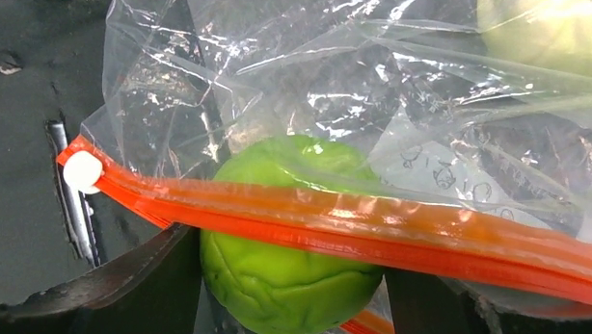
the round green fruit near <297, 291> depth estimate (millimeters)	107
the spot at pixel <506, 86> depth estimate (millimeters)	151
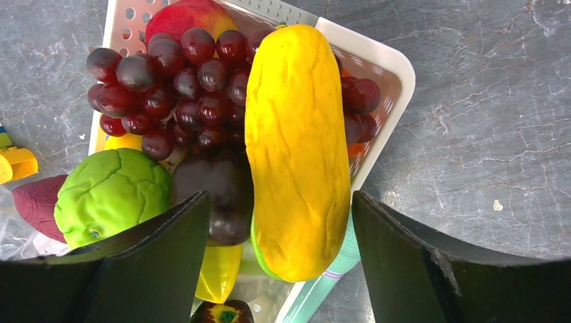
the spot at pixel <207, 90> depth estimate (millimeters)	179
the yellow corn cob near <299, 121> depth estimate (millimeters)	124
